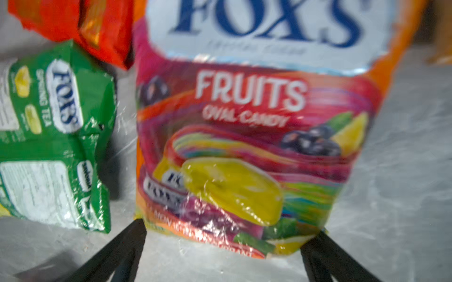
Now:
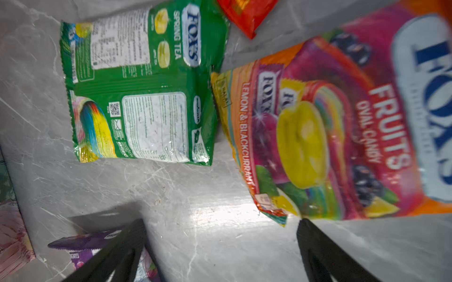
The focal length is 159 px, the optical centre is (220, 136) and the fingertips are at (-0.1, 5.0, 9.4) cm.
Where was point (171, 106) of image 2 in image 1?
[52, 175]
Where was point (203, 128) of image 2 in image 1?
[92, 196]
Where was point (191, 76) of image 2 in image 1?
[68, 143]
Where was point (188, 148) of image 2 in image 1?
[79, 217]
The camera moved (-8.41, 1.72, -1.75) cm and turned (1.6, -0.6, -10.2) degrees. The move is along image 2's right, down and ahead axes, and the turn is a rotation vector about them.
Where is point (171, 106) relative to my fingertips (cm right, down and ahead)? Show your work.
In image 1: (52, 175)
Lens distortion: small
Without the rotation = (52, 175) rotated by (-1.6, 0.6, 10.2) degrees = (50, 149)
Parallax in x = 50 − 171 = -121 px
Pixels from centre = 50 − 220 = -170 px
Depth = (focal length × move right − pixels from centre × move ahead) / parallax = (159 × (-8.41) − (-170) × (-1.75)) / (-121) = (-1337.19 − 297.5) / (-121) = -1634.69 / (-121) = 13.5 cm
Right of the camera ≈ -4.2 cm
Down from the camera ≈ -2.4 cm
Offset = (right, down, depth) − fingertips = (-4.2, -2.4, 13.5) − (-0.1, 5.0, 9.4) = (-4.1, -7.4, 4.1) cm
Between the fingers? no
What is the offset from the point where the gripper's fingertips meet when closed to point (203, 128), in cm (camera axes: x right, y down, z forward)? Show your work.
In image 1: (92, 196)
Lens distortion: small
Without the rotation = (92, 196) rotated by (-1.6, 0.6, 10.2) degrees = (85, 177)
Parallax in x = 85 − 203 = -118 px
Pixels from centre = 85 − 220 = -135 px
Depth = (focal length × move right − pixels from centre × move ahead) / parallax = (159 × (-8.41) − (-135) × (-1.75)) / (-118) = (-1337.19 − 236.25) / (-118) = -1573.44 / (-118) = 13.3 cm
Right of the camera = (x − centre x) × depth / focal length = (203 − 220) × 13.3 / 159 = -1.4 cm
Down from the camera = (y − centre y) × depth / focal length = (128 − 136) × 13.3 / 159 = -0.7 cm
Offset = (right, down, depth) − fingertips = (-1.4, -0.7, 13.3) − (-0.1, 5.0, 9.4) = (-1.3, -5.7, 3.9) cm
Between the fingers? no
